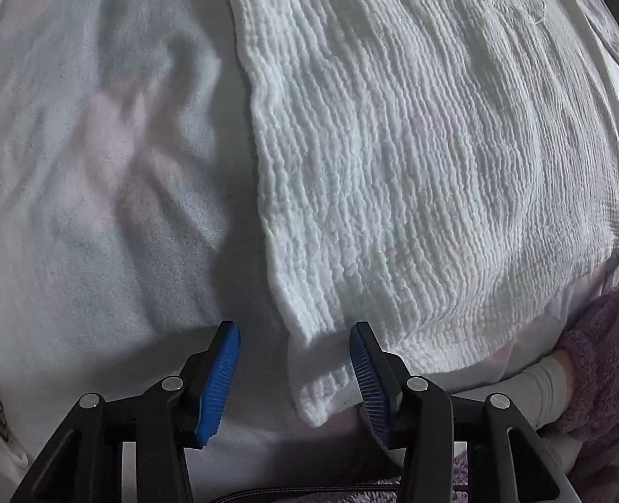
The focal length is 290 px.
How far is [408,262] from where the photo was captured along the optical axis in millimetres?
120

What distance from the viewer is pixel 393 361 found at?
0.084m

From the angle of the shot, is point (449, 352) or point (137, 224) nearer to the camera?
point (137, 224)

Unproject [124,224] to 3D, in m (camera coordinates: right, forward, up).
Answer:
(-0.076, 0.102, 0.011)

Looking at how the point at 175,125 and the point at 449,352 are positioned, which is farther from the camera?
the point at 449,352

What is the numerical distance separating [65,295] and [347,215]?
13.3 centimetres

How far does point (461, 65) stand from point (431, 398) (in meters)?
0.150

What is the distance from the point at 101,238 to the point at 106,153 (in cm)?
3.6

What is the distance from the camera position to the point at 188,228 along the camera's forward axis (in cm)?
10.9

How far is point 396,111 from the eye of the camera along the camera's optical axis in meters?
0.107

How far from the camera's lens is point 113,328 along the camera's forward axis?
10.9 centimetres

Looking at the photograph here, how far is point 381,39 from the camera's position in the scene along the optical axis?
0.095 m

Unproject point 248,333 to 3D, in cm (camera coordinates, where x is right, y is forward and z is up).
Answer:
(-2.7, 12.6, -3.7)

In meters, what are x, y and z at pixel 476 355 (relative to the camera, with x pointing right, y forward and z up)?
(0.104, 0.151, -0.064)

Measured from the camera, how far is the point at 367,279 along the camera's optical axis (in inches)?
4.63

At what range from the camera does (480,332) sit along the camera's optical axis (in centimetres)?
14.9

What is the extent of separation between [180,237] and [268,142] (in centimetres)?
5.1

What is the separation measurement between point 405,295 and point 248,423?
4.24 inches

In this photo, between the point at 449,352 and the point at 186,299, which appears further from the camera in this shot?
the point at 449,352

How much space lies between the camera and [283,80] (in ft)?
0.311

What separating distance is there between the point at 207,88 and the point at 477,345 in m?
0.194
